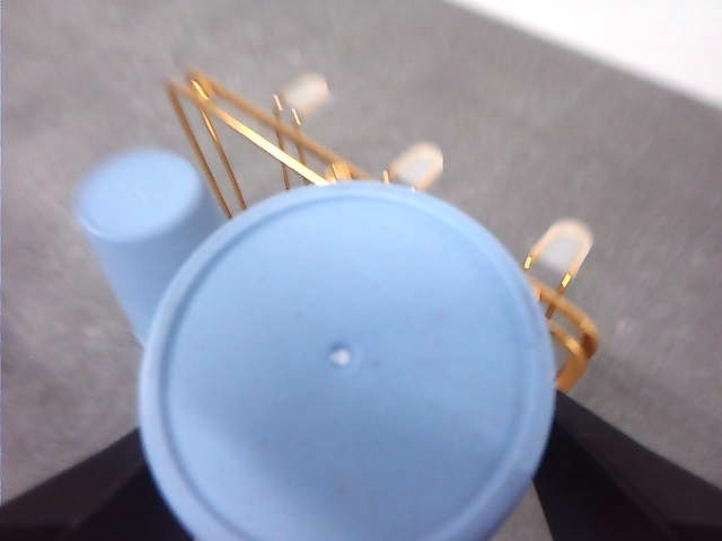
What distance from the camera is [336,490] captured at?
7.0cm

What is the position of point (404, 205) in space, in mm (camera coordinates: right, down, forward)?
(6, -11, 85)

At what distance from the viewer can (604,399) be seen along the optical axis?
332 mm

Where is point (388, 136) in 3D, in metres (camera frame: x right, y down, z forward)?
(0.017, -0.122, 0.472)

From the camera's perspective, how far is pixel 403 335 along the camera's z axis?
7.7 centimetres

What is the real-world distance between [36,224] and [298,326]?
436 millimetres

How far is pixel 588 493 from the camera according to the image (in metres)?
0.078

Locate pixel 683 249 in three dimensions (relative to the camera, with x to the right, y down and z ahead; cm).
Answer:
(24.0, -1.5, 39.4)

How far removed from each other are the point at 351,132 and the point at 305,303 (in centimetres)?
41.8

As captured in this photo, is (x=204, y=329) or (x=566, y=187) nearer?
(x=204, y=329)

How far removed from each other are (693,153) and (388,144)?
26.7 cm

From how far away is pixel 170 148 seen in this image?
18.44 inches

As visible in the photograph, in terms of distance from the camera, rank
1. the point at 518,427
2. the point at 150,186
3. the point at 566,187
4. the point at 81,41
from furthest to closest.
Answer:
the point at 81,41 > the point at 566,187 > the point at 150,186 > the point at 518,427

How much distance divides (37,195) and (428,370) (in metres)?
0.474

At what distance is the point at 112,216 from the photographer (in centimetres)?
23.2

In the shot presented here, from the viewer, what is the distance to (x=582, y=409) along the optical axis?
0.090 m

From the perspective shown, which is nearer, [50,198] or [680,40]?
[50,198]

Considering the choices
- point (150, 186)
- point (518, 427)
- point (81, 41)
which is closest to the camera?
point (518, 427)

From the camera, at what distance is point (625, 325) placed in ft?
1.182

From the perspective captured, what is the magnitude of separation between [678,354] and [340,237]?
0.346 metres

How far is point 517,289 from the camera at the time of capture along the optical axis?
8.0cm

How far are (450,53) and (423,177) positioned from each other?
0.185m

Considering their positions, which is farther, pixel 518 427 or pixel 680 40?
pixel 680 40
